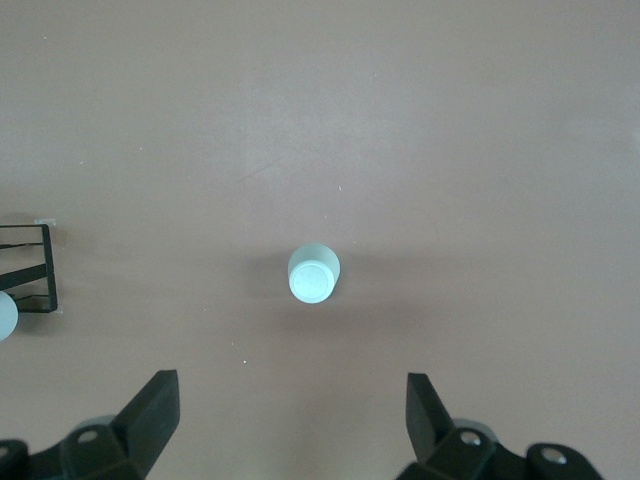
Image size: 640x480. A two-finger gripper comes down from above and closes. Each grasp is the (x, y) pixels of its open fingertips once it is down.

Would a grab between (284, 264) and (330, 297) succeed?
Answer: Yes

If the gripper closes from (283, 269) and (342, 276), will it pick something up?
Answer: Yes

